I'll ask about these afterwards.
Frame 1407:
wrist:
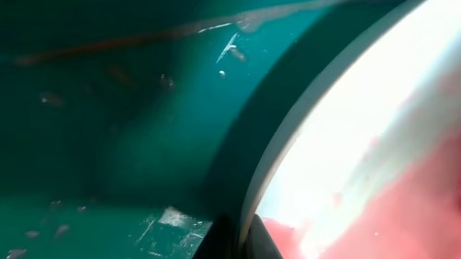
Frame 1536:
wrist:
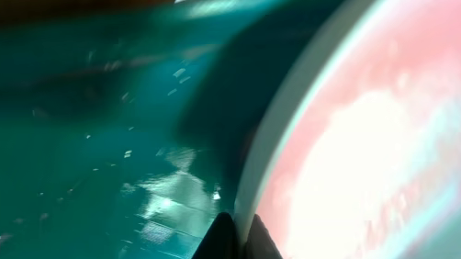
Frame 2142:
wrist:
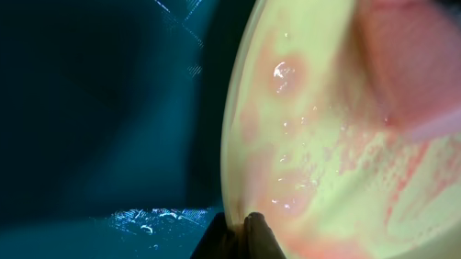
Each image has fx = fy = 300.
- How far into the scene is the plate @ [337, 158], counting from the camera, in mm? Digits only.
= 106
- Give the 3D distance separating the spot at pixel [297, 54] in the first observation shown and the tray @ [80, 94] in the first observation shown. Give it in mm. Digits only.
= 58
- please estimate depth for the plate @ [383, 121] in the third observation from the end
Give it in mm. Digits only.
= 98
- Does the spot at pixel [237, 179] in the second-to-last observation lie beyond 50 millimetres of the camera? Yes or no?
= yes
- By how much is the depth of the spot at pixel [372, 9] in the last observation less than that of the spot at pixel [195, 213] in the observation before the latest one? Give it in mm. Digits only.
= 43
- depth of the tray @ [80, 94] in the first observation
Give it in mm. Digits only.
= 75
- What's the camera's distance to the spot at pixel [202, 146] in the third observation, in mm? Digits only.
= 94
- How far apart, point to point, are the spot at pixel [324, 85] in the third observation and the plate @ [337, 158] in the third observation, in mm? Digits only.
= 28
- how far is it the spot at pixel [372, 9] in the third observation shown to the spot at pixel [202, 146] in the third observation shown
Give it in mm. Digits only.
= 68
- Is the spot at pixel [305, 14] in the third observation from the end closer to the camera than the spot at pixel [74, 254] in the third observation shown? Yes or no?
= yes
